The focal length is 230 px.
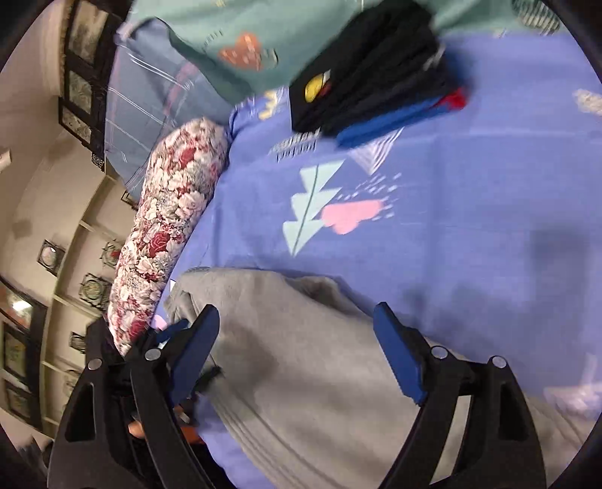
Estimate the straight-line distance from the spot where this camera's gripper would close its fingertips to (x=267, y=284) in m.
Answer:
0.155

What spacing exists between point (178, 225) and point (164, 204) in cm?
9.4

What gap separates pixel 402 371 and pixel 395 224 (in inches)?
8.25

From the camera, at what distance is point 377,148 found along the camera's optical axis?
1.022ft

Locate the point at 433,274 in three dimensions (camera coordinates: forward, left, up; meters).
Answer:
(0.204, -0.137, -0.029)

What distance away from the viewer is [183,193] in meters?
0.613

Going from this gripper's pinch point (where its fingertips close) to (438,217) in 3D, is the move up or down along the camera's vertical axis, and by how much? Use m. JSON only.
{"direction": "up", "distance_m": 0.067}

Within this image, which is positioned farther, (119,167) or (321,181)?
(119,167)

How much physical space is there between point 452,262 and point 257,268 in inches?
11.96

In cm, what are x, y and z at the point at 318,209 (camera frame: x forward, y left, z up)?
(35.5, -3.2, 5.5)

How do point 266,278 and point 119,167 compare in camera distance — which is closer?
point 266,278

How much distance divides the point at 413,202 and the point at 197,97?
0.769 m

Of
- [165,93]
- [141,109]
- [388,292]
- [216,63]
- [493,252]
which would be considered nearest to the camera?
[493,252]

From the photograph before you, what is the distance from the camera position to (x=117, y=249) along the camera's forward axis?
6.031 feet

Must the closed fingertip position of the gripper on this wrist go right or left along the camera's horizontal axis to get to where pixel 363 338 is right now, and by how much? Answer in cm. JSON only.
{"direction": "right", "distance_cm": 5.7}

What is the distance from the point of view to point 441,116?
0.241 metres

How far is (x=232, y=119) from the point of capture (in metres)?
0.638

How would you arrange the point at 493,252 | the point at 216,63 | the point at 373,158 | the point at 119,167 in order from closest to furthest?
1. the point at 493,252
2. the point at 373,158
3. the point at 216,63
4. the point at 119,167

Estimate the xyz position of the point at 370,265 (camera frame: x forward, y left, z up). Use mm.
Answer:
(260, -85, -24)

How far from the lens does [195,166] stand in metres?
0.620

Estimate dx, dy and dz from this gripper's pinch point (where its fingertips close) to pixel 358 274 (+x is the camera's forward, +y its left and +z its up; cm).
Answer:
(13.7, -7.1, 0.1)

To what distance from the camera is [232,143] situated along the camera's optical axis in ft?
2.254

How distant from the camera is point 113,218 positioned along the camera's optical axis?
5.971 ft

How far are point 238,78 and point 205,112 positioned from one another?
0.631ft

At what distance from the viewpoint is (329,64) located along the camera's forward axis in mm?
267

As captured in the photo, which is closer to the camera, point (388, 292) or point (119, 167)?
point (388, 292)

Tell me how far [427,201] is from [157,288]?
675mm
